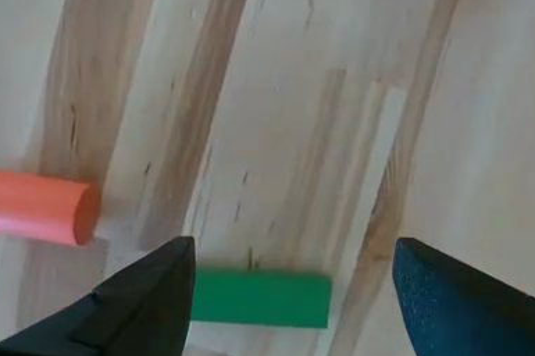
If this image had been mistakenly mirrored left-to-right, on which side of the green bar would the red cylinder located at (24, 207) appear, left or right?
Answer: right
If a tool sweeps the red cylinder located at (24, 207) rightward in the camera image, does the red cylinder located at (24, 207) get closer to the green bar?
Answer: yes
